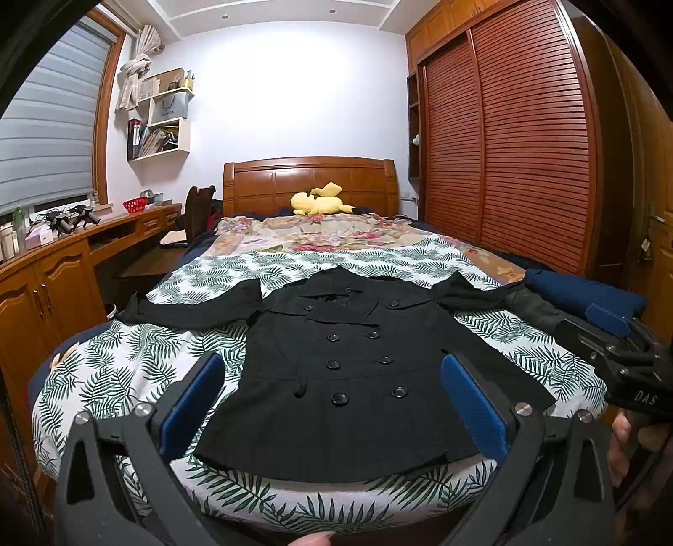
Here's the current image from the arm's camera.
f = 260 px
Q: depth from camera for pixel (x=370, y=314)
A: About 0.615 metres.
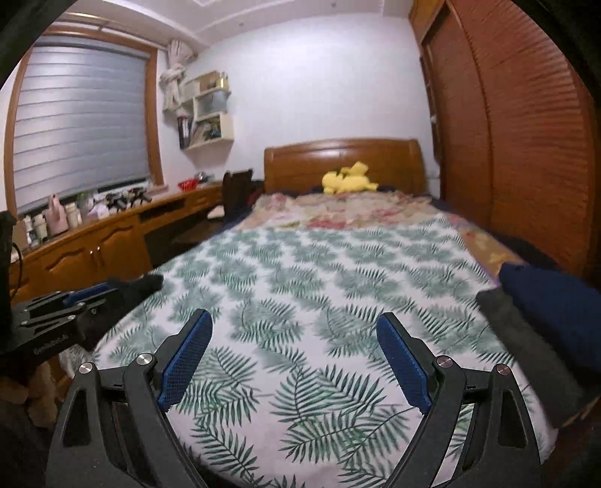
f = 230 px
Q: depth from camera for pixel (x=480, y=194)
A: About 0.939 metres.
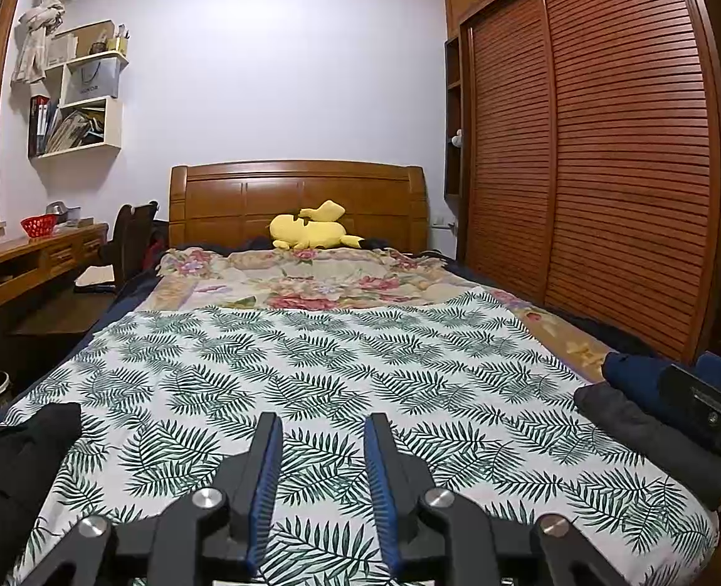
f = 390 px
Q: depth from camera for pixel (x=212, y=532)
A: About 0.067 metres.
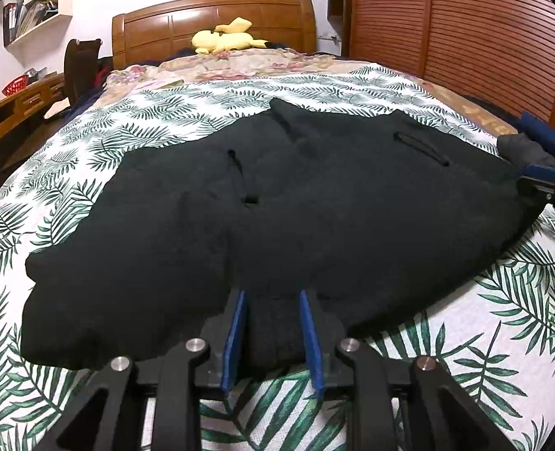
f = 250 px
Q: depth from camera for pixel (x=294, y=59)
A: About 1.241 metres.
